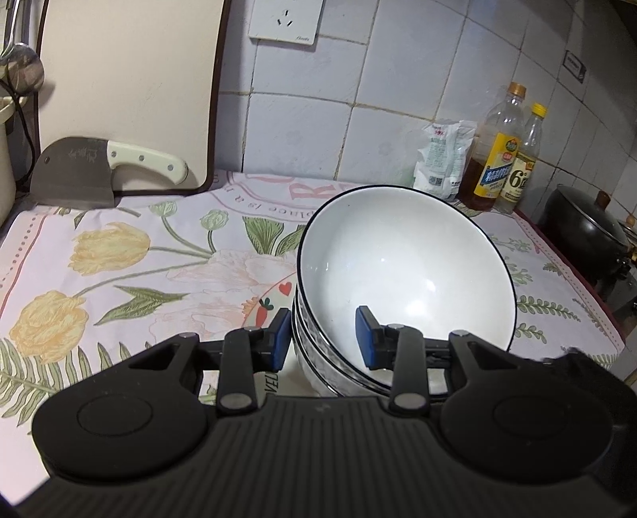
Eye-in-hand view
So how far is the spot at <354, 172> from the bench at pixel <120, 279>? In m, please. 0.381 m
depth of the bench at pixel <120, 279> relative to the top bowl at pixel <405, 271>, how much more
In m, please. 0.040 m
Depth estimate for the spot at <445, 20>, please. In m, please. 0.328 m
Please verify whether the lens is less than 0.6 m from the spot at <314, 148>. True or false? true
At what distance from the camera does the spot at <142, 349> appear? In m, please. 0.192 m
